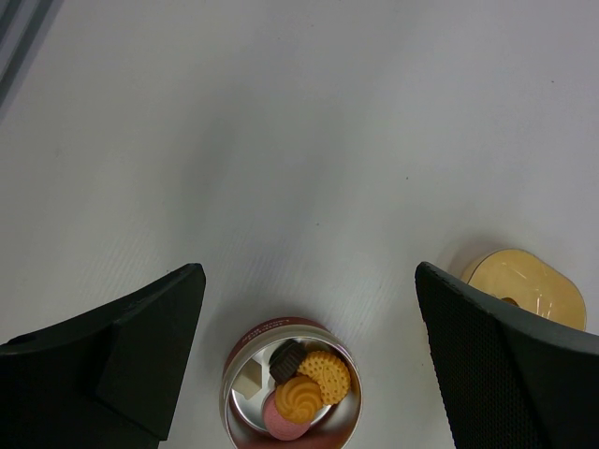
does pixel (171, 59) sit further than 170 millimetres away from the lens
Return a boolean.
true
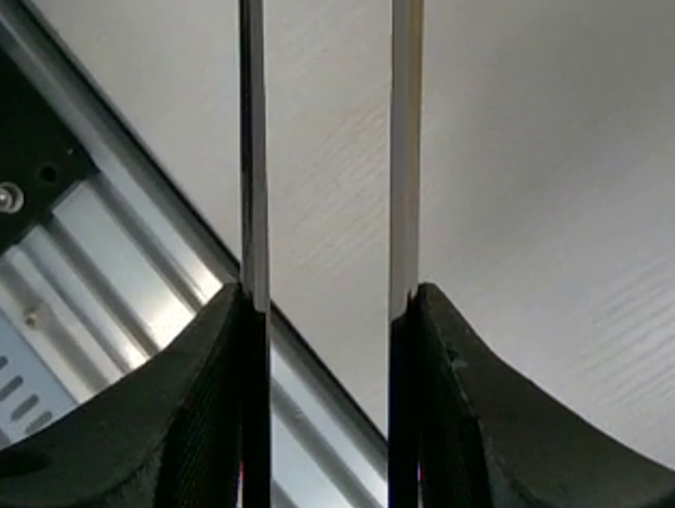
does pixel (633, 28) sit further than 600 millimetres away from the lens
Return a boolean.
false
